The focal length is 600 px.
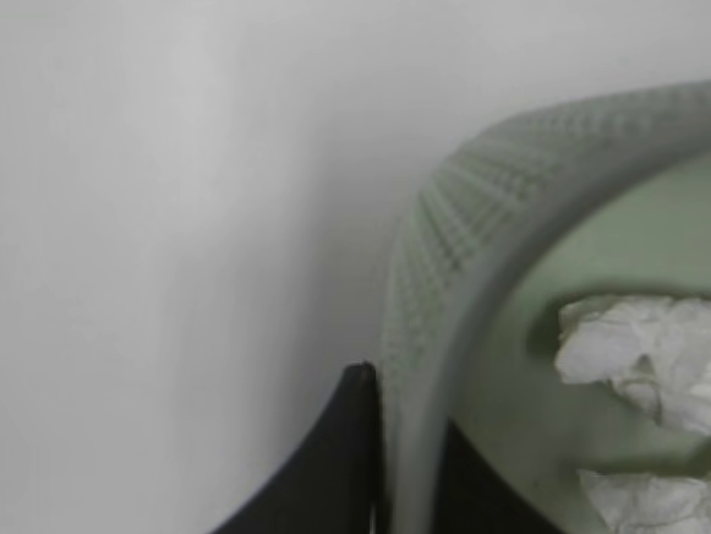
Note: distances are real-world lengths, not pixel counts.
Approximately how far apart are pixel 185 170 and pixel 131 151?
0.064 ft

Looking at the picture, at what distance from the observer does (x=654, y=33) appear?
0.209 m

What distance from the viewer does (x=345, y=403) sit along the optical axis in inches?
3.93

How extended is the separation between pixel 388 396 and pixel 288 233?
0.128 metres

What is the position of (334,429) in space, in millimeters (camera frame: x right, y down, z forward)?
(-3, 25, 92)

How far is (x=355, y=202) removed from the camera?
0.221m

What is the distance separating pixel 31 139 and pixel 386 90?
12.5 centimetres

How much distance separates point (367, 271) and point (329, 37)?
0.085m

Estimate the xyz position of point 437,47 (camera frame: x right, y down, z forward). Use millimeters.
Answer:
(29, -77, 209)

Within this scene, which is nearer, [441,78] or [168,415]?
[441,78]

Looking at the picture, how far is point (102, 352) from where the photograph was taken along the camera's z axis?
0.764 feet

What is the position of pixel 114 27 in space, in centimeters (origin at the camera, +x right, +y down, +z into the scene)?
(-8.1, -8.1, 20.6)

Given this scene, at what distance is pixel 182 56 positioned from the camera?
208 millimetres

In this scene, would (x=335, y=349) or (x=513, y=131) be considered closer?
(x=513, y=131)

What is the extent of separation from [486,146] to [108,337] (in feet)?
0.515

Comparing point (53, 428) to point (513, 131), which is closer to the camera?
point (513, 131)

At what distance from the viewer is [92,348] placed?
23.2 centimetres

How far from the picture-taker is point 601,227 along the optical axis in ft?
0.600

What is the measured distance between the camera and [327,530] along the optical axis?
68 millimetres

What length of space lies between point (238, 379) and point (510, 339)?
108mm

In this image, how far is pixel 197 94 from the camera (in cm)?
21.1
